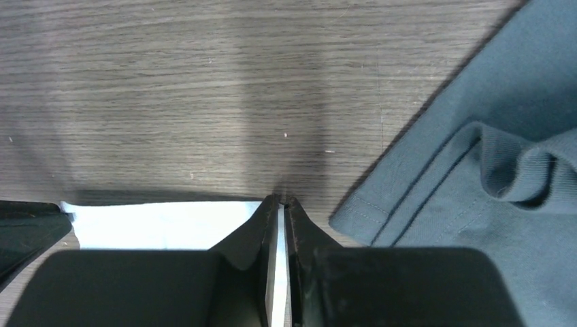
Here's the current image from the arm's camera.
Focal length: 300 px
lateral gap from the jaws to the dark blue-grey garment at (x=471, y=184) - right by 84 millimeters
the dark blue-grey garment depth estimate - 126 millimeters
